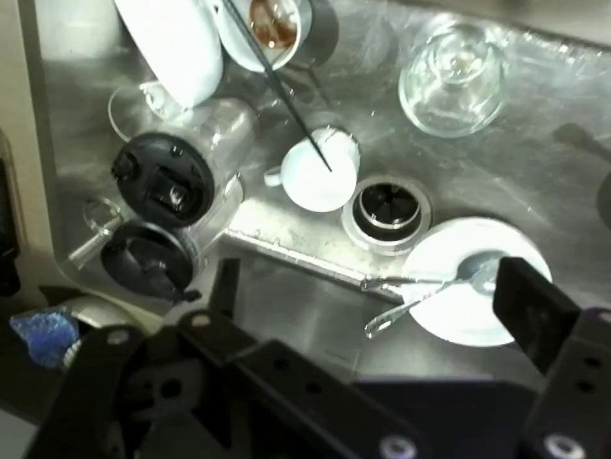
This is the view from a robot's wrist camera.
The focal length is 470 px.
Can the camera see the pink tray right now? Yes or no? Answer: No
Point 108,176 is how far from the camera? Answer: 56.3cm
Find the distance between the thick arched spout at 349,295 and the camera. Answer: I can't see the thick arched spout here.
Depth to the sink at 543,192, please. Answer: 55.8cm
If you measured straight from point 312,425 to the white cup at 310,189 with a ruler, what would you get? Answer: 48.9cm
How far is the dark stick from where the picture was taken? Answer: 55.9cm
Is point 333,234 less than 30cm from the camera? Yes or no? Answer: No
